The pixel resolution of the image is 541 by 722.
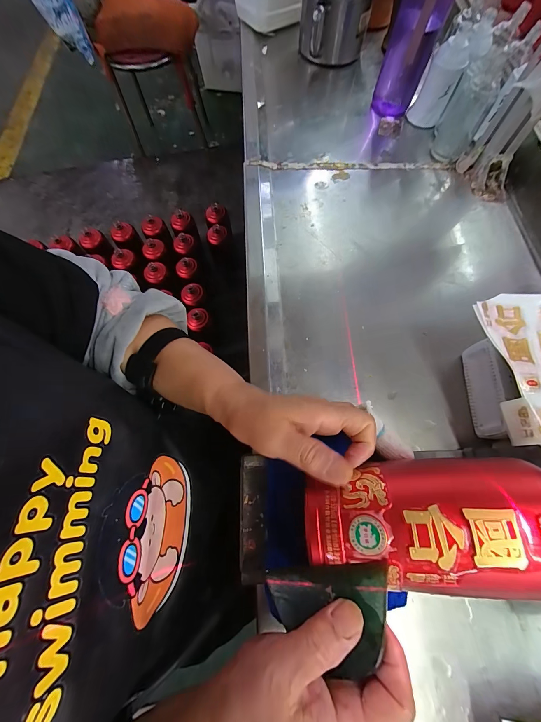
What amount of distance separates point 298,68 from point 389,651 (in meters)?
0.888

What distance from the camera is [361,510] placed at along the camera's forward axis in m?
0.185

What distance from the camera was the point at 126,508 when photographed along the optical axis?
20.8 centimetres

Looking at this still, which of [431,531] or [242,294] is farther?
[242,294]

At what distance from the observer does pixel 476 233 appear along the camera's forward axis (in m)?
0.430

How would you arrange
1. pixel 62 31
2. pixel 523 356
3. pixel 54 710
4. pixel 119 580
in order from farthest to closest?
pixel 62 31 > pixel 523 356 > pixel 119 580 > pixel 54 710

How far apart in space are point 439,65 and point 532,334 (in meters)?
0.468

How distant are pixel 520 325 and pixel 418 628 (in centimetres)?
30.3

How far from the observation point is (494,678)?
24.2 centimetres

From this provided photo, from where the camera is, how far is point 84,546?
17.4 centimetres

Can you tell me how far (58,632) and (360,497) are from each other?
0.186 metres

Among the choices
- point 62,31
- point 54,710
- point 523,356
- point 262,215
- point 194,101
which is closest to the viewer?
point 54,710

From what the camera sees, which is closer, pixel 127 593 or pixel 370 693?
pixel 370 693

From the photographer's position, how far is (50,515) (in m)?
0.157

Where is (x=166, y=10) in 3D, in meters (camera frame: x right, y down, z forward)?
(-0.333, -1.124, 0.901)

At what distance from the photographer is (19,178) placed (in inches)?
48.65

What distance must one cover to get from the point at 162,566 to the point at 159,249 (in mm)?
891

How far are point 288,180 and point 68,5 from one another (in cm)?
115.7

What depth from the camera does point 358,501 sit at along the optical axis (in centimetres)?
18.9

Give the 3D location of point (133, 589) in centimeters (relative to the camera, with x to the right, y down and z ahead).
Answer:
(-9.8, 16.3, 20.0)

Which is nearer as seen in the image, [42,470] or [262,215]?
[42,470]

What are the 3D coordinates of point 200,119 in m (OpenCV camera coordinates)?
(-0.343, -1.185, 1.377)

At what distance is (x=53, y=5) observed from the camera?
0.881 meters
